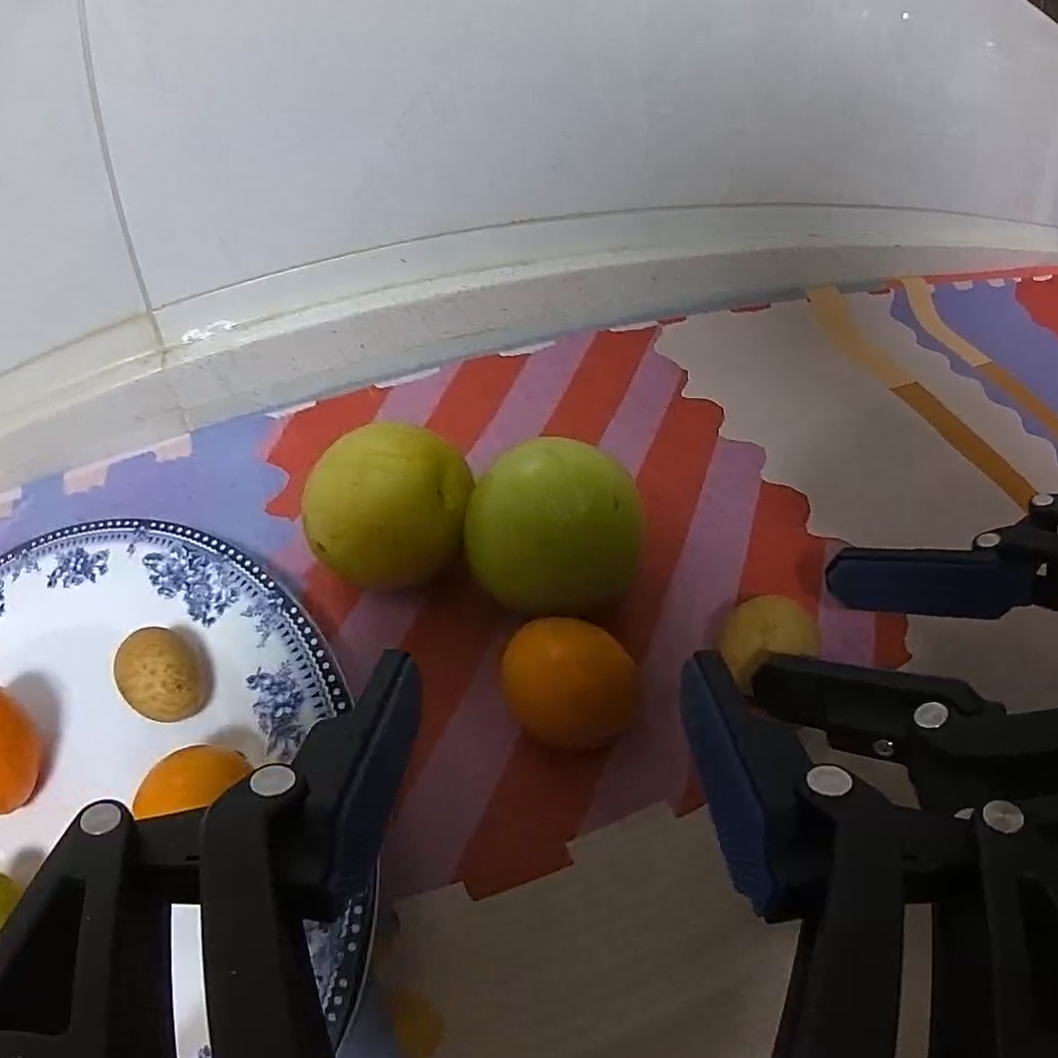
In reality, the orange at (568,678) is 3.2 cm wide.
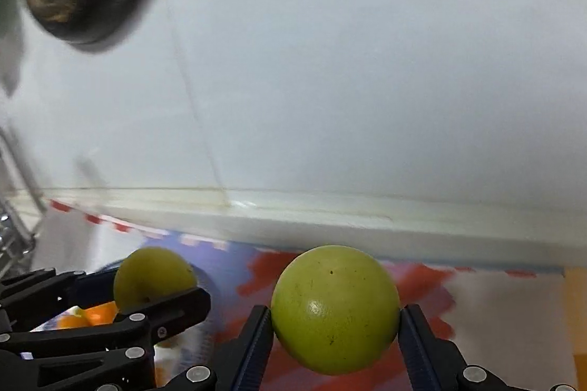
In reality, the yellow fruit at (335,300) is 4.6 cm wide.
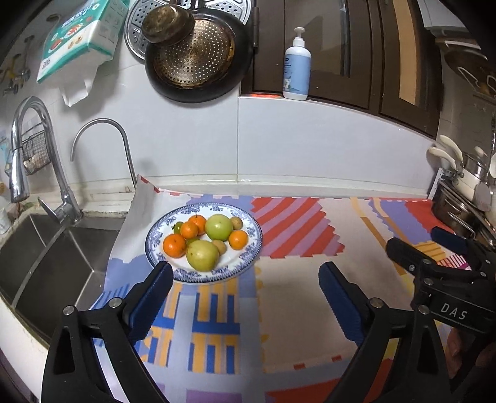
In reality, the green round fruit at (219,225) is 4.8 cm wide.
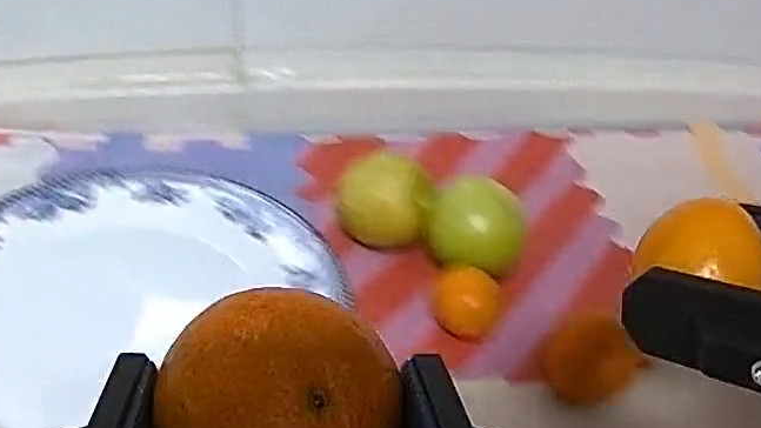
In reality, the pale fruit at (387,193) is 4.6 cm wide.
